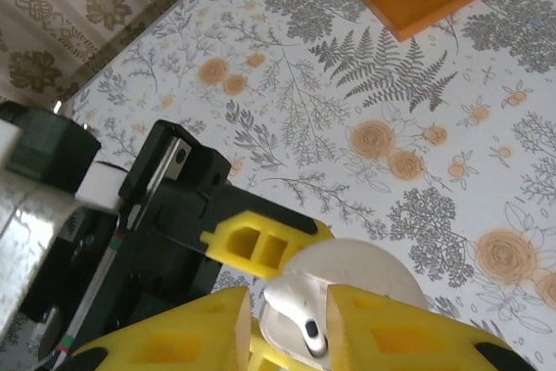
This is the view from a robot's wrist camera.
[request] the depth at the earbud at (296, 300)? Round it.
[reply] 11 cm
